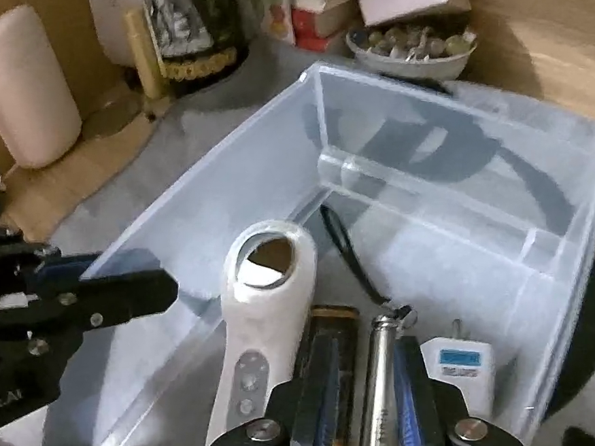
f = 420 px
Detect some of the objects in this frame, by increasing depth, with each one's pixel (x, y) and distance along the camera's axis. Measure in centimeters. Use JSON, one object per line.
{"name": "white power adapter", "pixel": [468, 366], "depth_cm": 14.6}
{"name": "black wrist strap", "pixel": [332, 223], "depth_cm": 24.2}
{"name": "white bowl", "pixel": [451, 67], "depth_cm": 29.8}

